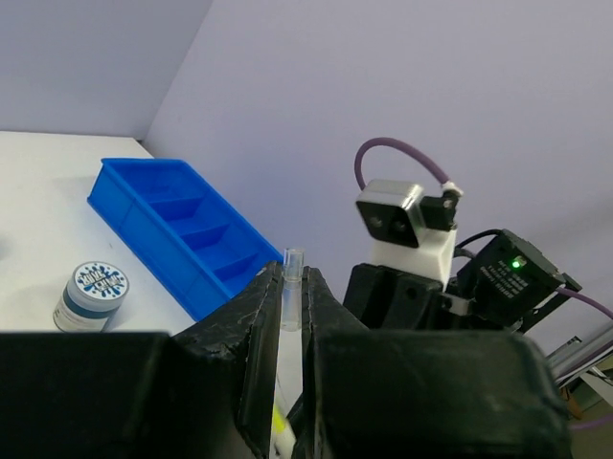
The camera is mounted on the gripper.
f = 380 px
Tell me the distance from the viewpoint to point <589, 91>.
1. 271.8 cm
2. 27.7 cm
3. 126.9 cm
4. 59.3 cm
4. 59.3 cm
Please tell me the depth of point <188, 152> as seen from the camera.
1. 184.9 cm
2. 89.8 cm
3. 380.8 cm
2. 89.8 cm
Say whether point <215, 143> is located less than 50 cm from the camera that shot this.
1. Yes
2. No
2. No
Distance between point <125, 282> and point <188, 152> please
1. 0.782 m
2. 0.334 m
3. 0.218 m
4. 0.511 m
4. 0.511 m
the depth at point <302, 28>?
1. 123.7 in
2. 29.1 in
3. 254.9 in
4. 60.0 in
2. 29.1 in
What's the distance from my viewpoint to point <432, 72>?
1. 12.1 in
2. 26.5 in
2. 26.5 in
